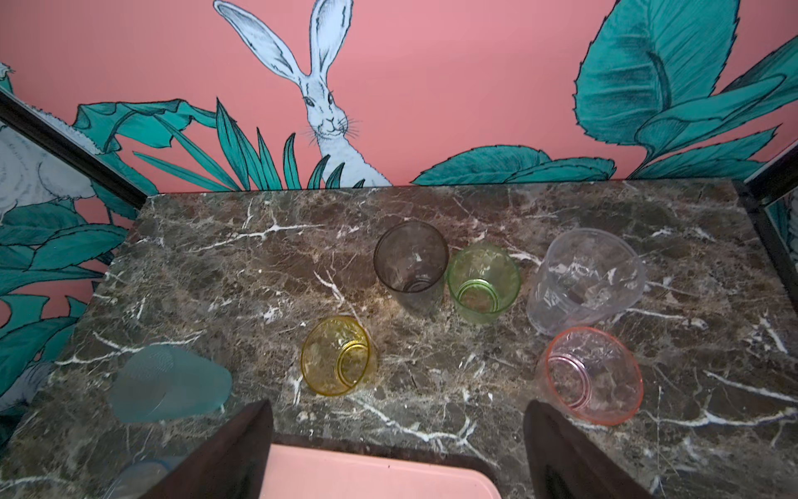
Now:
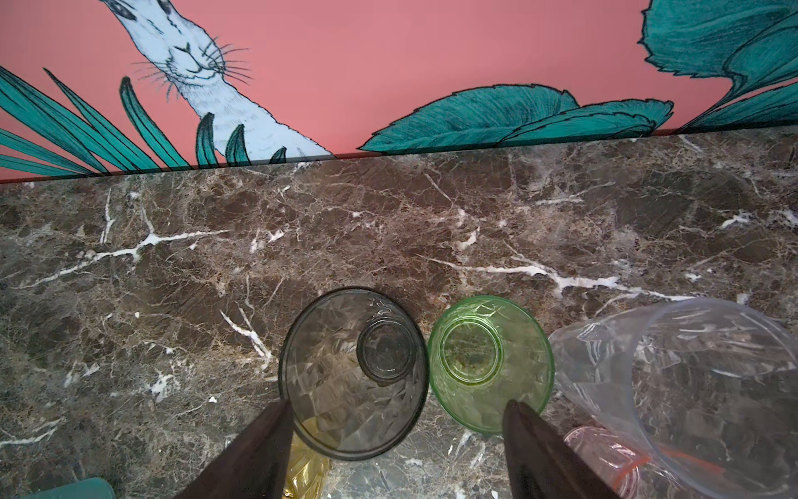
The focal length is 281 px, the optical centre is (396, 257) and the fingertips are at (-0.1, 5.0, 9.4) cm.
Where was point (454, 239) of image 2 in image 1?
[470, 236]
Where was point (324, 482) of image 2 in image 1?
[372, 379]
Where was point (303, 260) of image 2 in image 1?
[370, 243]
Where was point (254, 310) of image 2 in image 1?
[336, 272]
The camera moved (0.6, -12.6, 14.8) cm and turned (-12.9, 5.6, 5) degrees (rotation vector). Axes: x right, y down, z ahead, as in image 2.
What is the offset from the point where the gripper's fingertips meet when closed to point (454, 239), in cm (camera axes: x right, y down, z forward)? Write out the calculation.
Same point in image 1: (470, 236)
Lens distortion: small
With the camera's turn undone = (470, 236) rotated by (12.9, -5.6, -5) degrees = (439, 166)
Shift in y = 166 - 239 = -73 px
Pixels from centre = 166 - 257 = -91 px
Depth = (focal length * move down - pixels from centre * move ahead) / shift = (281 * (-12.6) - (-91) * 14.8) / (-73) = (-3540.6 - (-1346.8)) / (-73) = -2193.8 / (-73) = 30.1 cm
Right of the camera ≈ 6.3 cm
Down from the camera ≈ -1.8 cm
From the fingertips = (right, down, depth) - fingertips = (6.3, -1.8, 30.1) - (-0.1, 5.0, 9.4) = (6.4, -6.8, 20.7) cm
Between the fingers? no
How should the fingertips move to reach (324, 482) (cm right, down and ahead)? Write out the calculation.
Same point in image 1: (372, 379)
Lens distortion: small
With the camera's turn undone = (372, 379) rotated by (12.9, -5.6, -5) degrees = (354, 313)
Shift in y = 313 - 482 = -169 px
Pixels from centre = 313 - 257 = 56 px
Depth = (focal length * move down - pixels from centre * move ahead) / shift = (281 * (-12.6) - 56 * 14.8) / (-169) = (-3540.6 - 828.8) / (-169) = -4369.4 / (-169) = 25.9 cm
Right of the camera ≈ -6.6 cm
Down from the camera ≈ 19.4 cm
From the fingertips = (right, down, depth) - fingertips = (-6.6, 19.4, 25.9) - (-0.1, 5.0, 9.4) = (-6.5, 14.4, 16.5) cm
Between the fingers? no
